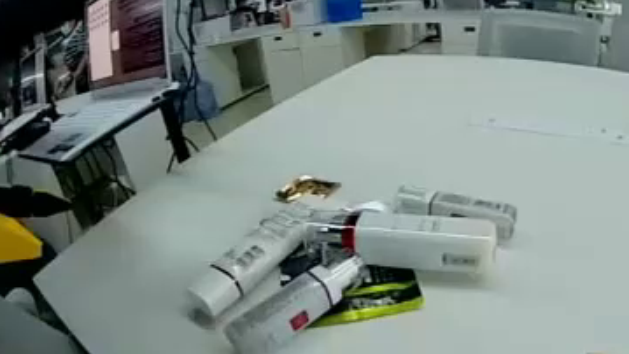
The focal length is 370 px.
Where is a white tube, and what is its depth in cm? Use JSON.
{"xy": [274, 321], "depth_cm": 24.8}
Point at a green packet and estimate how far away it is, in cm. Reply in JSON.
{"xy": [388, 291], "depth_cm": 29.3}
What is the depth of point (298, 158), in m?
0.546
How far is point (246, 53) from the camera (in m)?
3.587
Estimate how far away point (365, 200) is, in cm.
42.3
